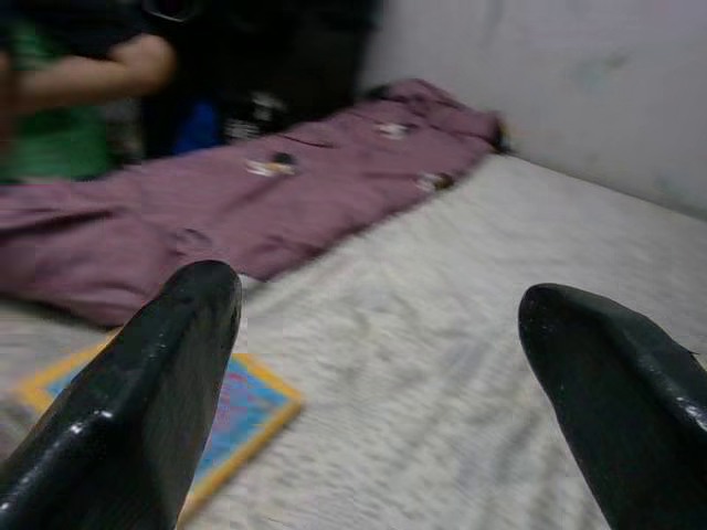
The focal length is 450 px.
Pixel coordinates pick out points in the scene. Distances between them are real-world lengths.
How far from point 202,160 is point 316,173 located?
0.218m

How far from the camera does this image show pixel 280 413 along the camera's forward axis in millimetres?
403

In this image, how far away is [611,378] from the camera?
0.226ft

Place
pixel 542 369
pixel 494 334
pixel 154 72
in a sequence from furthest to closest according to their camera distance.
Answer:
pixel 154 72, pixel 494 334, pixel 542 369

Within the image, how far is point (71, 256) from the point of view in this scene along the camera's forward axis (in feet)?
1.476

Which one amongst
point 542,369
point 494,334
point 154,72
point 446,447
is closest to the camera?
point 542,369

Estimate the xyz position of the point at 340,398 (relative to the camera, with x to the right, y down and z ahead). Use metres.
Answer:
(-0.016, 0.133, 0.442)

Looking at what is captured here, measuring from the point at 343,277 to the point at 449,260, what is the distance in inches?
7.53

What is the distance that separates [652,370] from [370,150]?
995 mm

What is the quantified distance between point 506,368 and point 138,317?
0.504 metres

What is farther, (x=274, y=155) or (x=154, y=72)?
(x=154, y=72)

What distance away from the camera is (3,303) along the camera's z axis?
1.492 ft

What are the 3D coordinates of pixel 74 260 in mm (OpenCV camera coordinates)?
(-286, -4, 450)

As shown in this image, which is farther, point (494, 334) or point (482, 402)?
point (494, 334)

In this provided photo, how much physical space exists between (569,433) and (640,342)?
0.082ft

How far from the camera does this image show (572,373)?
0.263 feet

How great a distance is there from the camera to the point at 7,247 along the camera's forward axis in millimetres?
436

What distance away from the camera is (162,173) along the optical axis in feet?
2.528

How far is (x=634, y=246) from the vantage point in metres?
0.892

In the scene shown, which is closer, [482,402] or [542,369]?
[542,369]

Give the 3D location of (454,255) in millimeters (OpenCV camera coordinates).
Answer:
(160, -13, 736)

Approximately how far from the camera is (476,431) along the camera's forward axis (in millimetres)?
431

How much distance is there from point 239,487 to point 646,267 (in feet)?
2.628
